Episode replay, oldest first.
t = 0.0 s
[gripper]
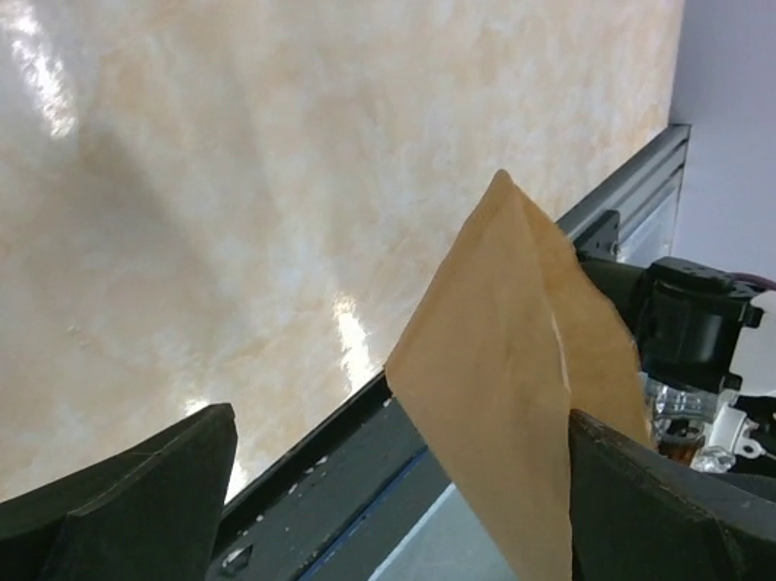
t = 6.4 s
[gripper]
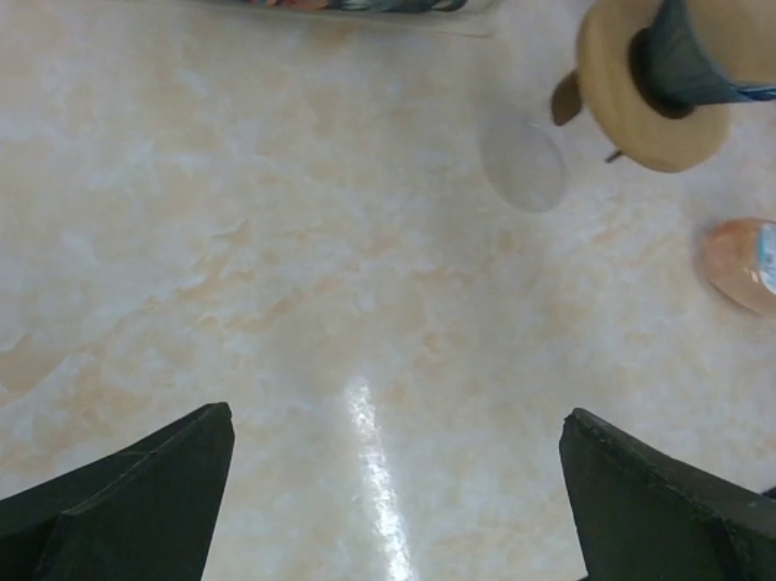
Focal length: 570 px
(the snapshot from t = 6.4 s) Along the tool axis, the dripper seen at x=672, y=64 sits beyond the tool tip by 24.0 centimetres.
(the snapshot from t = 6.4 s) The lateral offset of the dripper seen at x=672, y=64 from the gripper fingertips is 15.4 centimetres to the right.
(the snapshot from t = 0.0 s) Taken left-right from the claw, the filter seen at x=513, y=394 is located 3.2 centimetres to the right.
